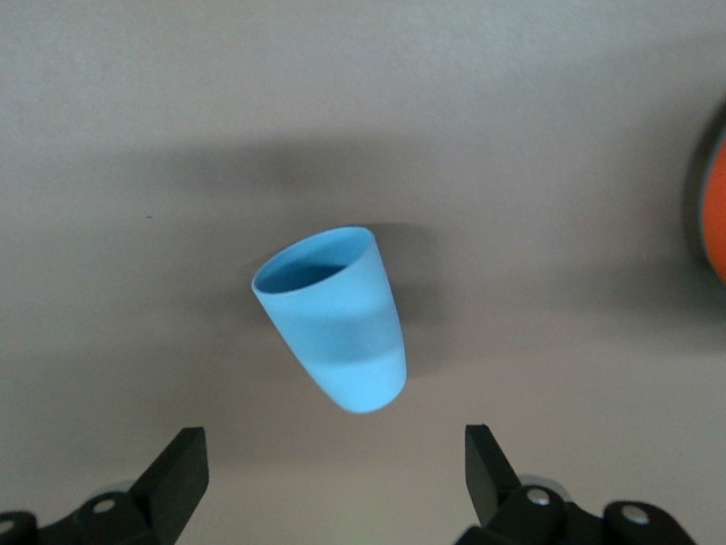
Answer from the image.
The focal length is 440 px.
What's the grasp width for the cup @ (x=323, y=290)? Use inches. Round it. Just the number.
3
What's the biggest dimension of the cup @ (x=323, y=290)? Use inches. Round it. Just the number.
5
